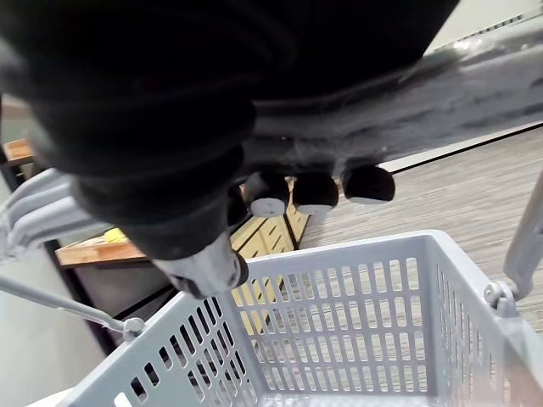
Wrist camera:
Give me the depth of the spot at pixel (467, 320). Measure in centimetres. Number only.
15.4

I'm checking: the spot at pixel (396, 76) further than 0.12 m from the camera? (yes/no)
no

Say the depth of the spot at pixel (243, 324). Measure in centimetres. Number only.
32.7

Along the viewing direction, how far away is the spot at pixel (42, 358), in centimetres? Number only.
95.8

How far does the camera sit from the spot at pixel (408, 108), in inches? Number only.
2.8

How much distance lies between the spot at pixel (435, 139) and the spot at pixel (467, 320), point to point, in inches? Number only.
5.4

